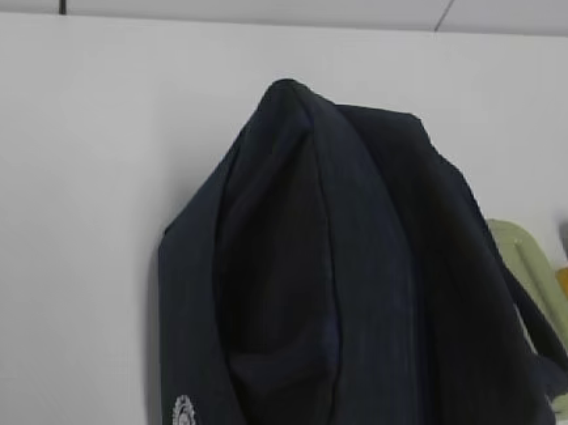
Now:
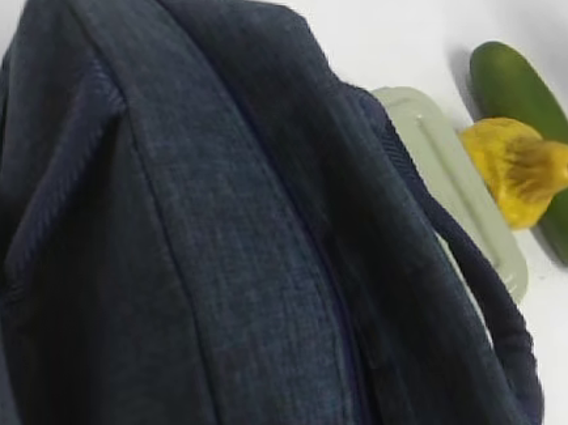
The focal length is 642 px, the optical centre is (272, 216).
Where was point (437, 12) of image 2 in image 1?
[549, 189]
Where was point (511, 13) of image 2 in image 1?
out of view
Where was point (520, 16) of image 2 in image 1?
out of view
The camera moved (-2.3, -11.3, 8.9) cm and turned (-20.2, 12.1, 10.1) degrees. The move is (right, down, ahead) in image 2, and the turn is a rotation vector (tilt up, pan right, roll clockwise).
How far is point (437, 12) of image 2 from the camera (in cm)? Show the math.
In image 1: (549, 189)
Lens distortion: small
Without the rotation = (549, 189) rotated by (20.2, -12.1, -10.1) degrees = (387, -80)
Parallax in y = -80 - 12 = -92 px
Pixels from centre = -80 - 216 = -296 px
Depth = (focal length * move down - pixels from centre * move ahead) / parallax = (642 * (-11.3) - (-296) * 8.9) / (-92) = (-7254.6 - (-2634.4)) / (-92) = -4620.2 / (-92) = 50.2 cm
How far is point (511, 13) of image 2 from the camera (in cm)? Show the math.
In image 1: out of view, so can't triangulate
Depth: about 52.7 cm
